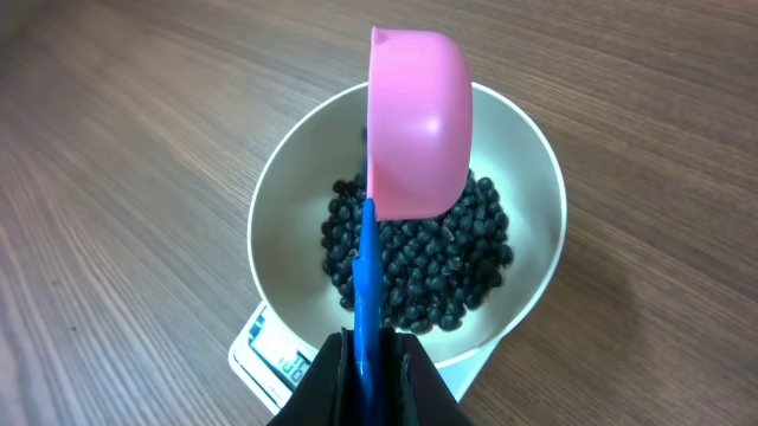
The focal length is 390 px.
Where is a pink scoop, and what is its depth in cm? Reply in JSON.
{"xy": [419, 77], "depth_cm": 12.3}
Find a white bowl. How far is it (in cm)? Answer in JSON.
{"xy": [316, 157], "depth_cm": 25.5}
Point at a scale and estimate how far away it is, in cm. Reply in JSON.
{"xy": [269, 362], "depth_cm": 27.6}
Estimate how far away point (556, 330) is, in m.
0.249
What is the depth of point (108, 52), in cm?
52.7
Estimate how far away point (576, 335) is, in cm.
24.5
